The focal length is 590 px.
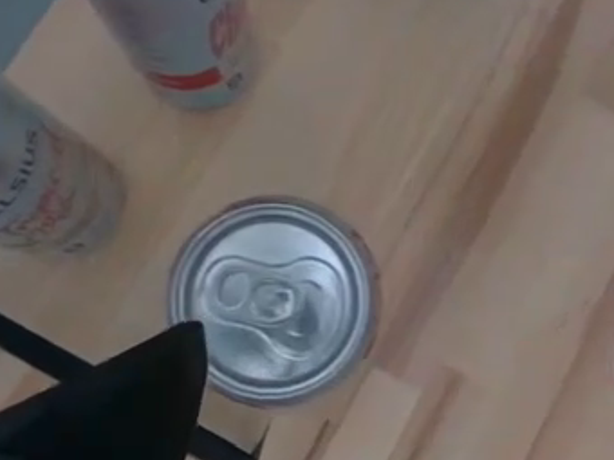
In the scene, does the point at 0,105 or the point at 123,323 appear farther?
the point at 123,323

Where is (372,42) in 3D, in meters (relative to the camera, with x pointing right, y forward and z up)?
(0.035, 0.302, 0.096)

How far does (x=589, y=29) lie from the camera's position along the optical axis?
45.9 centimetres

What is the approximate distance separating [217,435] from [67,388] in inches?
7.13

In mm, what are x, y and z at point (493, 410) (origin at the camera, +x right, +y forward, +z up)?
(140, 419, -135)

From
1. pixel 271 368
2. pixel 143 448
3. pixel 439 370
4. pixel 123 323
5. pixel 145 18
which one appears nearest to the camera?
pixel 143 448

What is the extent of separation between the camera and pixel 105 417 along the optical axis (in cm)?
7.4

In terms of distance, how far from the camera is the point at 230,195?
292mm

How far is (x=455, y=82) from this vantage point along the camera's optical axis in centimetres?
30.0

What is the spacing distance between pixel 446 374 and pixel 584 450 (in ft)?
0.398

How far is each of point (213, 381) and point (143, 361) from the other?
80 mm

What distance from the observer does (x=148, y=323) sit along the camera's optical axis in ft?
0.934

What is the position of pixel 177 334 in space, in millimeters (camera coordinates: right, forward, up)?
(-21, 101, -18)

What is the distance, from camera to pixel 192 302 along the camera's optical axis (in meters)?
0.166

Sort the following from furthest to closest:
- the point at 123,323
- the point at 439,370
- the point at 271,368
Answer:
the point at 439,370, the point at 123,323, the point at 271,368

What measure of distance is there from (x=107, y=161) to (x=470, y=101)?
0.286 meters

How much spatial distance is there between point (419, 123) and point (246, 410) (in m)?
0.165

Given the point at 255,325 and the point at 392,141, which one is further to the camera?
the point at 392,141

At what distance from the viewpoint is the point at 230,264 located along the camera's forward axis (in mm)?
167

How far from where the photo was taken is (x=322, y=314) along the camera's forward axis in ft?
0.534

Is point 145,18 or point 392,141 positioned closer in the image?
point 145,18

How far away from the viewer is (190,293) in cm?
16.7

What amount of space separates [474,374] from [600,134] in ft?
0.711
